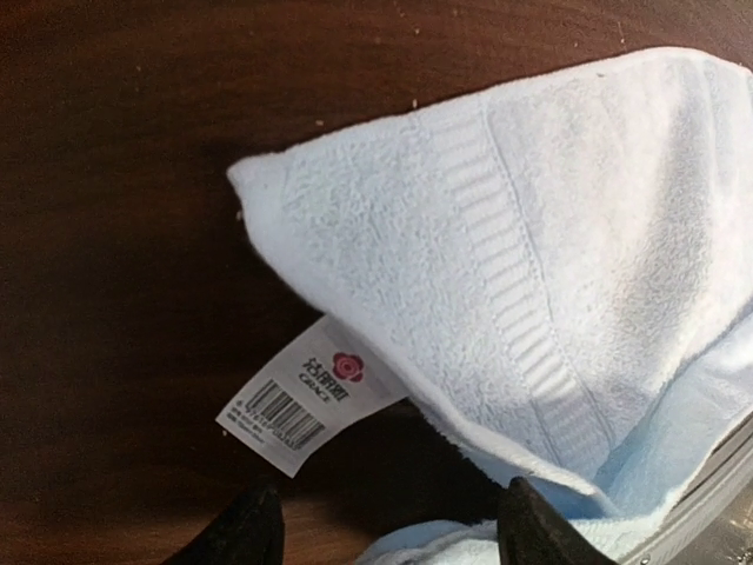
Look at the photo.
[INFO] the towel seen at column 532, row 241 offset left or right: 4.7 cm to the right.
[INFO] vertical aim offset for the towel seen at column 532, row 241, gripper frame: 5.1 cm up.
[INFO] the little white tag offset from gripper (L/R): 1.8 cm to the left.
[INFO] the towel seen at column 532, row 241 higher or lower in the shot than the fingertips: Higher.
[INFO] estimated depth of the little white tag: 10.8 cm.
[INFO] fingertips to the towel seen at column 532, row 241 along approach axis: 5.8 cm.
